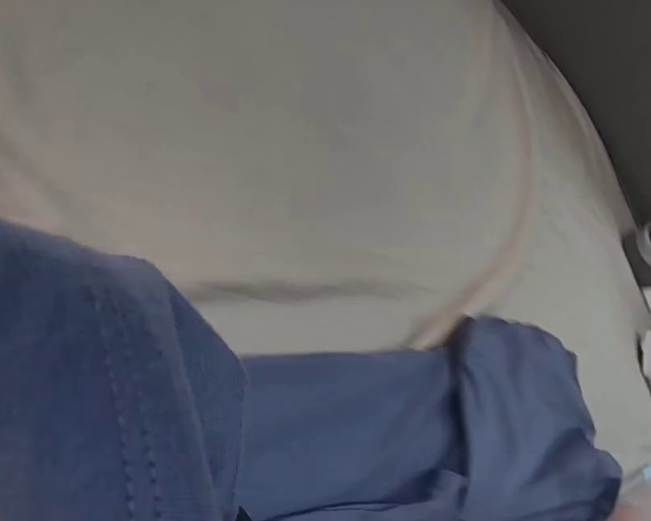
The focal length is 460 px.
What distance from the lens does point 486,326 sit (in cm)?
35.9

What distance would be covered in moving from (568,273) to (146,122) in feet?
1.705

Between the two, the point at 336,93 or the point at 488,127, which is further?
the point at 488,127

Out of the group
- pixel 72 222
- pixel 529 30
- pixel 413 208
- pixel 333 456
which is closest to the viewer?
pixel 72 222

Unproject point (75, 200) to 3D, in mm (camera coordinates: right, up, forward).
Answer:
(-137, 37, 230)

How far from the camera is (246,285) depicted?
0.269 m

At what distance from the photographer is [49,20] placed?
0.919 ft

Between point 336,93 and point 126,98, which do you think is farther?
point 336,93

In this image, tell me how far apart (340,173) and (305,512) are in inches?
9.88

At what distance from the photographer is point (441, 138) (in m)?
0.499

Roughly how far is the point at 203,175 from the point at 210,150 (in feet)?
0.079

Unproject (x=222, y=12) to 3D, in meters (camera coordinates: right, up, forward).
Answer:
(-0.084, 0.239, 0.397)

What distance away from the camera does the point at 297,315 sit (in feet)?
0.928

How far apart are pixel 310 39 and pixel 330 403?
1.197 feet

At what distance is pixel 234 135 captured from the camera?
32.4 centimetres

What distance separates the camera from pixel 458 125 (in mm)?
542

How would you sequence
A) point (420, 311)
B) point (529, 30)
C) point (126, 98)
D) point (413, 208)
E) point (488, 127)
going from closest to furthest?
point (126, 98) < point (420, 311) < point (413, 208) < point (488, 127) < point (529, 30)

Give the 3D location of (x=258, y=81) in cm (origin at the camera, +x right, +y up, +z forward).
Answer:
(-5.0, 15.1, 37.0)

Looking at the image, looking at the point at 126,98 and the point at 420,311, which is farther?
the point at 420,311

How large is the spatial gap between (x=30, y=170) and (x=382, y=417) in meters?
0.260

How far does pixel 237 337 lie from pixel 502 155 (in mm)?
468

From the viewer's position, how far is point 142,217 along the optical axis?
25.0 cm

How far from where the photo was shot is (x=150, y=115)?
28.9 centimetres
